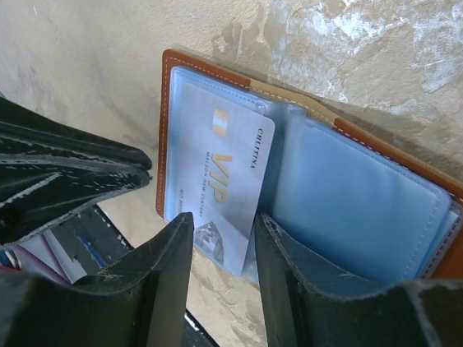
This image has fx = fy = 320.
Input: how far sideways is the pale silvery-grey VIP credit card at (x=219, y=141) from the tool tip
Output: left by 0.001 m
Input: Along the direction of approach, how far does the pale silvery-grey VIP credit card lie ahead of the tips?
Output: approx. 0.024 m
